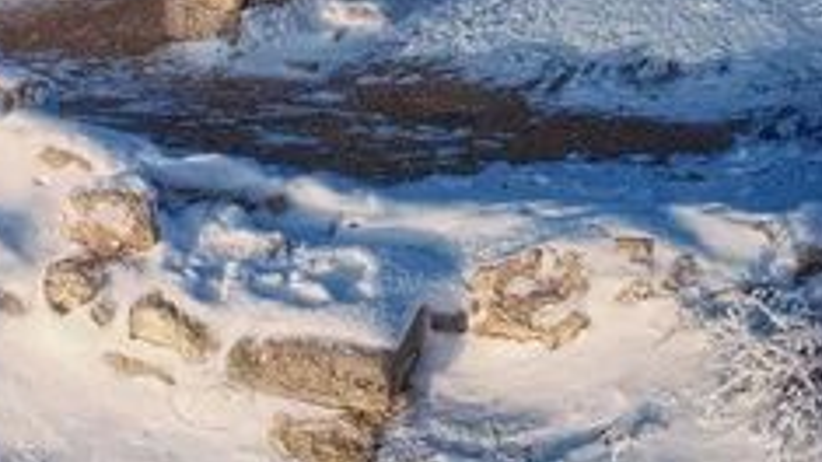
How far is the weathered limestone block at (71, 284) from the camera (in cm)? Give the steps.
Edges: (42, 281), (109, 281)
Physical size ≈ 25.6 cm
Apparent size = 109 - 42 = 67 px
Focal length ≈ 1410 px
Distance from the camera = focal length · physical size / apparent size = 1410 · 25.6 / 67 = 538.7 cm
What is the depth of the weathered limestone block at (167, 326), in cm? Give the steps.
Edges: (128, 310), (218, 345)
Physical size ≈ 35.5 cm
Apparent size = √((218 - 128)² + (345 - 310)²) = 97 px
Distance from the camera = focal length · physical size / apparent size = 1410 · 35.5 / 97 = 516.0 cm
